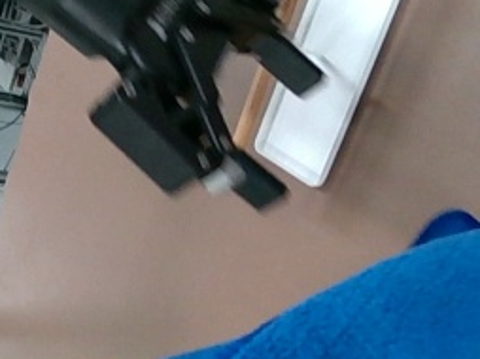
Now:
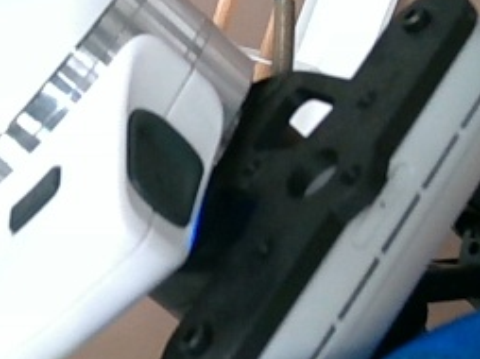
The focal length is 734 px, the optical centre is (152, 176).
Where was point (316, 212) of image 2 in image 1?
moved
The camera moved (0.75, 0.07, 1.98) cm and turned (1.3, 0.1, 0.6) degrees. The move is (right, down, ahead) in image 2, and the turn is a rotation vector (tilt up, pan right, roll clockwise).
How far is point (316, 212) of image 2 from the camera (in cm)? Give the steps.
Match in image 1: it moved, so can't triangulate
Depth ~ 16.9 cm
